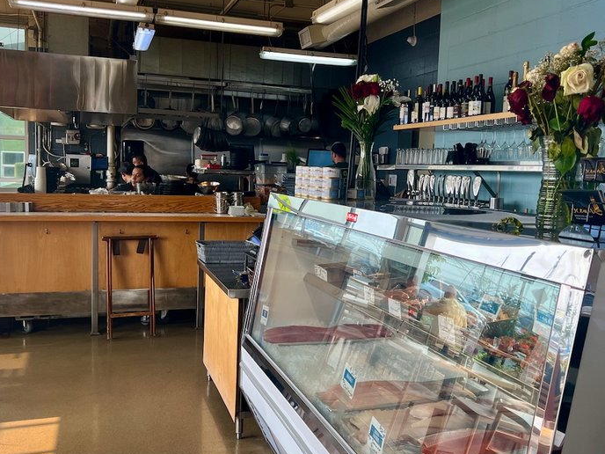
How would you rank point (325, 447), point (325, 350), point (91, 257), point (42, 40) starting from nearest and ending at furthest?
point (325, 447) → point (325, 350) → point (91, 257) → point (42, 40)

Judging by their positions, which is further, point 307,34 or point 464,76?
point 307,34

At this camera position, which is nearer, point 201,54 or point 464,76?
point 464,76

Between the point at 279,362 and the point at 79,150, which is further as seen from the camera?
the point at 79,150

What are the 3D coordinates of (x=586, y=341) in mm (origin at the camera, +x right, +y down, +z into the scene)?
(572, 230, 1138)

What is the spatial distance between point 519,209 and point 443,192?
854 mm

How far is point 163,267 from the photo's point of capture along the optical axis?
223 inches

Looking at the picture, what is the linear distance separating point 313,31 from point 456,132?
2.66 metres

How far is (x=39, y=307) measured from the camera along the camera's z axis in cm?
530

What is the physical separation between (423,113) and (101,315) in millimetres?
3822

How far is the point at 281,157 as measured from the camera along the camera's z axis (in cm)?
1013

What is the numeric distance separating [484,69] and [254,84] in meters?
4.86

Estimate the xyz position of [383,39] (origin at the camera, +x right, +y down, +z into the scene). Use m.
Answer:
(1.33, -3.06, 9.14)

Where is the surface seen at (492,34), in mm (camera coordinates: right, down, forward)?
(1859, -1876, 5462)

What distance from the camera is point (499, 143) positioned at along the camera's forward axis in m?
5.41

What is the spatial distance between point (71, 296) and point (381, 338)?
4.07 meters

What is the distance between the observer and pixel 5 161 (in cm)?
995

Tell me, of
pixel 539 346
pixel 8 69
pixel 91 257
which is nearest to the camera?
pixel 539 346

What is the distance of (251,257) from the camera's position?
3435 millimetres

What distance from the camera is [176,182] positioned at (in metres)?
7.32

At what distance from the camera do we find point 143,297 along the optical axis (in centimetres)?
559

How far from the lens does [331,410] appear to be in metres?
2.14

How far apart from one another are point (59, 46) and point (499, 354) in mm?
9212
